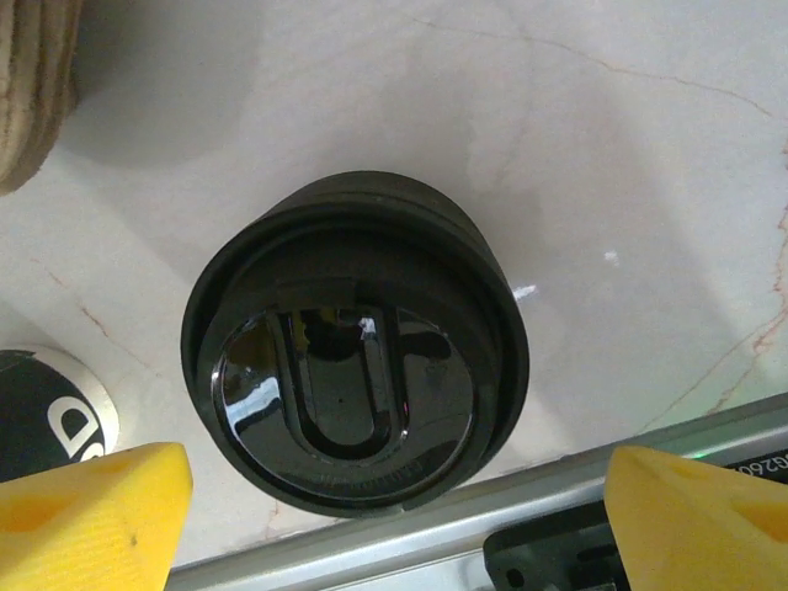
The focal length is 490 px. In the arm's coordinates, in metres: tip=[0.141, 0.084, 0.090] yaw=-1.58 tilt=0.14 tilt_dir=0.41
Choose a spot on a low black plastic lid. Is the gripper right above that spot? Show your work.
Low black plastic lid: pixel (356, 344)
Where the gripper would land: (403, 412)
Error right in the picture ≈ -0.010 m
Error up in the picture ≈ 0.018 m
Picture right, in the arm's axes = (cos(yaw), sin(yaw)) = (cos(-1.58), sin(-1.58)) = (-0.009, -1.000)
Picture up, in the arm's axes = (-sin(yaw), cos(yaw)) = (1.000, -0.009)
Move = error right · picture right + error up · picture up = -0.010 · (-0.009, -1.000) + 0.018 · (1.000, -0.009) = (0.018, 0.010) m
Target = tip + move = (0.141, 0.084) + (0.018, 0.010) = (0.159, 0.094) m
Length of the move = √(0.018² + 0.010²) = 0.021 m
Lined up (within 0.02 m)? 0.021 ≥ 0.02, so no
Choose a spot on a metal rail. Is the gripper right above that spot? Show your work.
Metal rail: pixel (554, 491)
Where the gripper would land: (403, 412)
Error right in the picture ≈ 0.058 m
Error up in the picture ≈ -0.072 m
Picture right, in the arm's axes = (cos(yaw), sin(yaw)) = (cos(-1.58), sin(-1.58)) = (-0.009, -1.000)
Picture up, in the arm's axes = (-sin(yaw), cos(yaw)) = (1.000, -0.009)
Move = error right · picture right + error up · picture up = 0.058 · (-0.009, -1.000) + (-0.072) · (1.000, -0.009) = (-0.073, -0.057) m
Target = tip + move = (0.141, 0.084) + (-0.073, -0.057) = (0.068, 0.027) m
Length of the move = √((-0.073)² + (-0.057)²) = 0.093 m
Lined up (within 0.02 m)? 0.093 ≥ 0.02, so no
